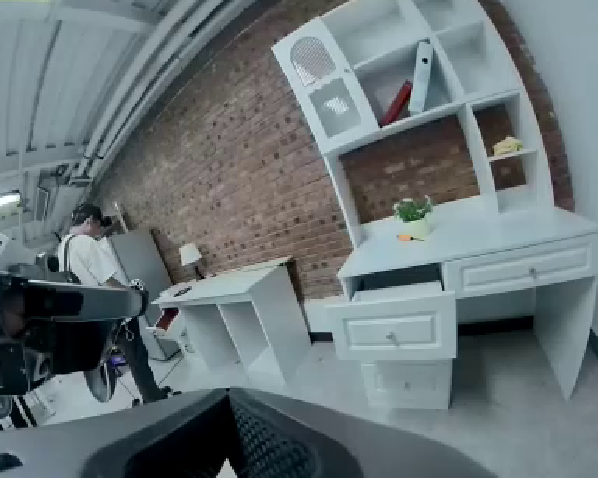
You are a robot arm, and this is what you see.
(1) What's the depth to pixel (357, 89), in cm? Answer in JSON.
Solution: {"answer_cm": 107.1}
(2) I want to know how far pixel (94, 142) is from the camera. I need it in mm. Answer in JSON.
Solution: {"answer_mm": 1806}
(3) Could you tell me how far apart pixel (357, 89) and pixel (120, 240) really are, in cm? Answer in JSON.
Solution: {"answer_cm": 241.5}
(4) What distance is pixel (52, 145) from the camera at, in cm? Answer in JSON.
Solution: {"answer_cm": 181.0}
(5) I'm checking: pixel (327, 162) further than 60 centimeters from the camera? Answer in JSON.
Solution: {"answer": true}
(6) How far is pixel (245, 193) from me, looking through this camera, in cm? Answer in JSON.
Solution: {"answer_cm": 183.3}
